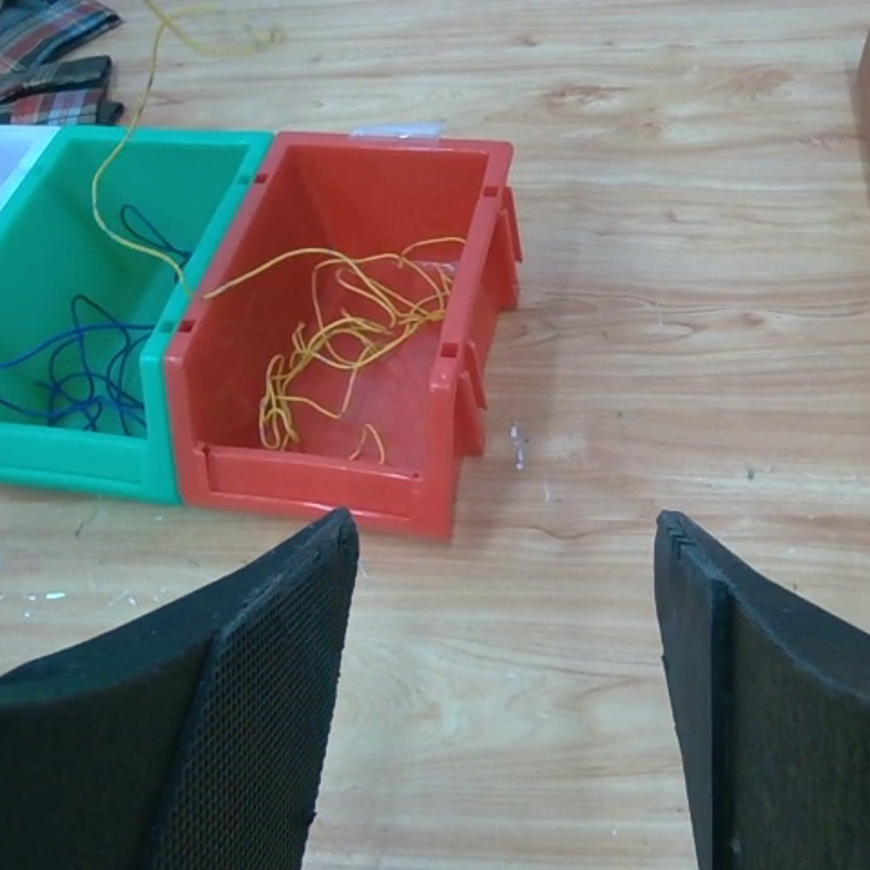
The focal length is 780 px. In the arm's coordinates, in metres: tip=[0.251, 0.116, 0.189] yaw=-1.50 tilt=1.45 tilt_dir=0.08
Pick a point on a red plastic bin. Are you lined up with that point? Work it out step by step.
Red plastic bin: at (356, 194)
Where the gripper would land if it went straight down: (572, 736)
Error right in the picture: about -0.099 m
Error up in the picture: about 0.252 m
Picture right, in the arm's axes = (cos(yaw), sin(yaw)) = (cos(-1.50), sin(-1.50)) = (0.071, -0.997)
Picture up, in the arm's axes = (-sin(yaw), cos(yaw)) = (0.997, 0.071)
Move = error right * picture right + error up * picture up = -0.099 * (0.071, -0.997) + 0.252 * (0.997, 0.071) = (0.244, 0.117) m
Target = tip + move = (0.251, 0.116) + (0.244, 0.117) = (0.495, 0.233) m
Length of the move = sqrt(0.244^2 + 0.117^2) = 0.271 m
Lined up (within 0.02 m)? 0.271 >= 0.02, so no
